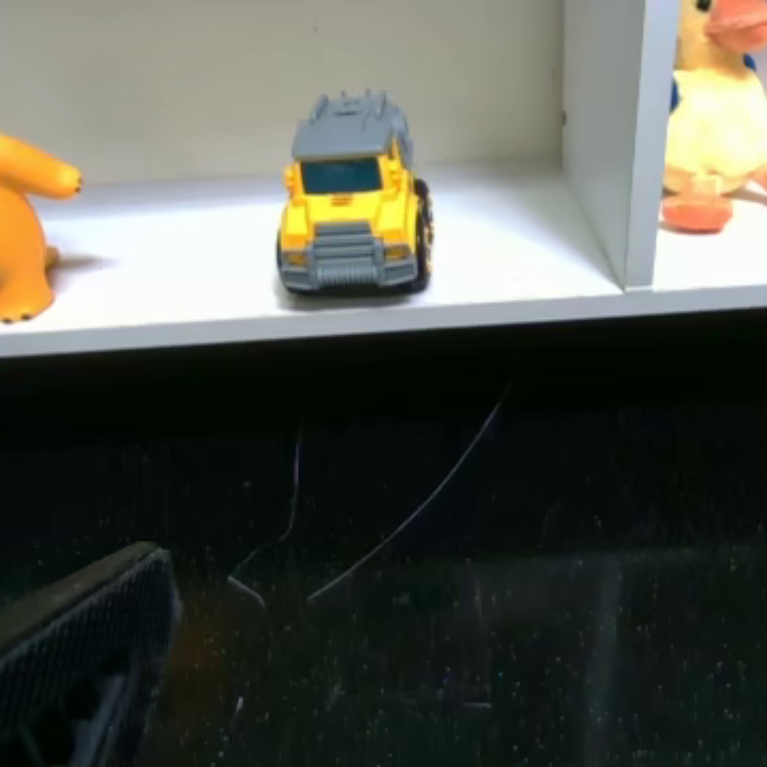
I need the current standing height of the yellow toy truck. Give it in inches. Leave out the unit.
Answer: 2.8
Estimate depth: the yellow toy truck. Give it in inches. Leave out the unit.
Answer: 10.7
